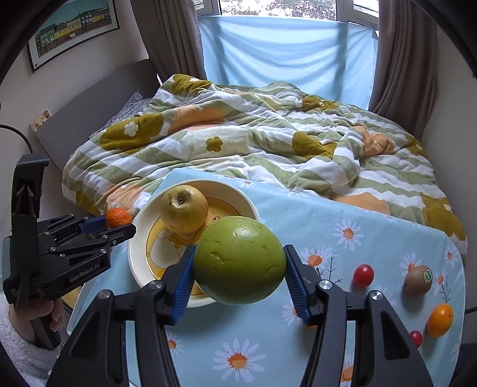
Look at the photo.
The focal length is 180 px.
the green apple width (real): 50 mm
